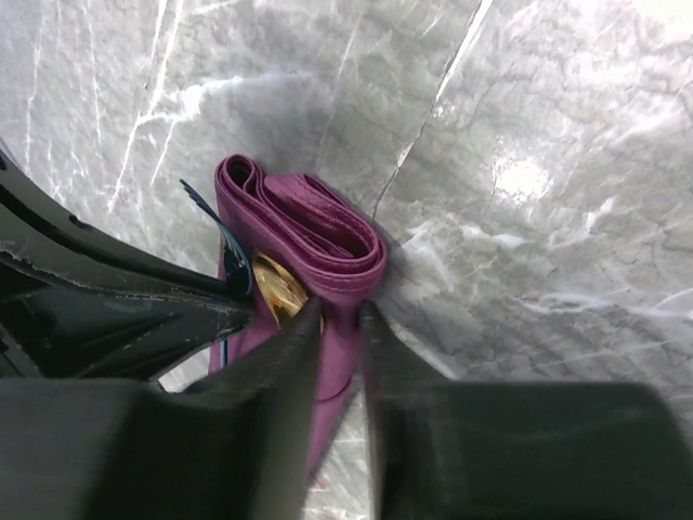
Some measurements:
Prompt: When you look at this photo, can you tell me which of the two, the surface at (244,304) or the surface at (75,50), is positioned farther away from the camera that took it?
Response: The surface at (75,50) is more distant.

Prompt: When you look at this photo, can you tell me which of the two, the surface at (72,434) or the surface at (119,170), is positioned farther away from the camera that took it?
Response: The surface at (119,170) is more distant.

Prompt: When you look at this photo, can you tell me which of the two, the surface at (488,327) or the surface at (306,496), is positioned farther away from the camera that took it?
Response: The surface at (306,496) is more distant.

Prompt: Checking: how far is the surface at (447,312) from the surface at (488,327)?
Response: That's roughly 1.4 centimetres.

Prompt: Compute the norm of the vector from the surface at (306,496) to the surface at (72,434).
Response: Around 24.9 centimetres, point to point.

